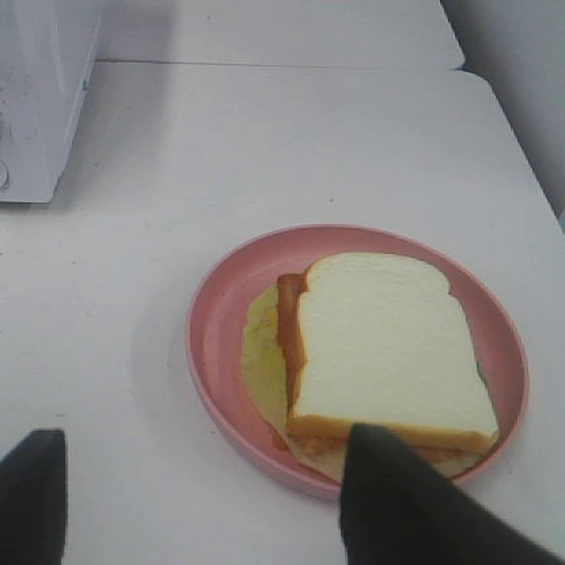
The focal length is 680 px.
The round pink plate seen at <216, 356>, left or right of the fingertips, and how much (mm)? Answer: right: 13
Tool tip moves 400 mm along its heading. Still short of the round pink plate seen at <216, 356> afterwards? Answer: No.
